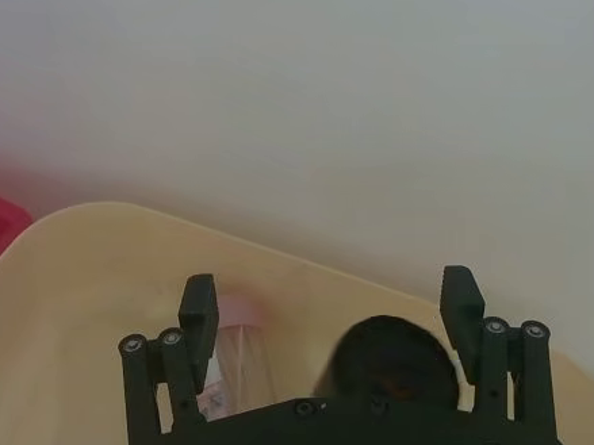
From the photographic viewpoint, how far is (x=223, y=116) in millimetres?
279

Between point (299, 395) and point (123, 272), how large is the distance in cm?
13.5

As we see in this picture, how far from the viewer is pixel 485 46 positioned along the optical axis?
22.3 cm

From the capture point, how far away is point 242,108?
0.894 feet

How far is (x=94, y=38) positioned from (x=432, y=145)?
0.583 feet

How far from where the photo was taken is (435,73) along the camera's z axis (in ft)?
0.778

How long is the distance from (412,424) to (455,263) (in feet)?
0.730

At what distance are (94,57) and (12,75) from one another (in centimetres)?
5.5

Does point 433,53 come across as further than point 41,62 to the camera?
No

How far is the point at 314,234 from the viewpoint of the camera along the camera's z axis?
33.0cm

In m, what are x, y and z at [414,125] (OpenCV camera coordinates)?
(0.058, -0.048, 0.259)

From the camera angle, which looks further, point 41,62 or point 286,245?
point 286,245

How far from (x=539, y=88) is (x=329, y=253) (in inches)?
6.31

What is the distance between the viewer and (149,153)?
0.310 m

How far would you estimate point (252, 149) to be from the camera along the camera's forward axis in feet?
0.955

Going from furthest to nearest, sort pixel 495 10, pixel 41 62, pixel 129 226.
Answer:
pixel 129 226 > pixel 41 62 > pixel 495 10

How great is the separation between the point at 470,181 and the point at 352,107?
0.075 metres

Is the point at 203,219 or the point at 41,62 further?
the point at 203,219

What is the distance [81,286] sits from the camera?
335 mm

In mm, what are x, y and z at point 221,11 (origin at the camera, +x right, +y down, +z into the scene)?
(-34, -96, 236)

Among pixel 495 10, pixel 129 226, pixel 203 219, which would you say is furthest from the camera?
pixel 203 219

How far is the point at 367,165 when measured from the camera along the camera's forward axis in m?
0.283

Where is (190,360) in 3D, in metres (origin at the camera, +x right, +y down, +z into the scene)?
(-0.029, 0.037, 0.146)
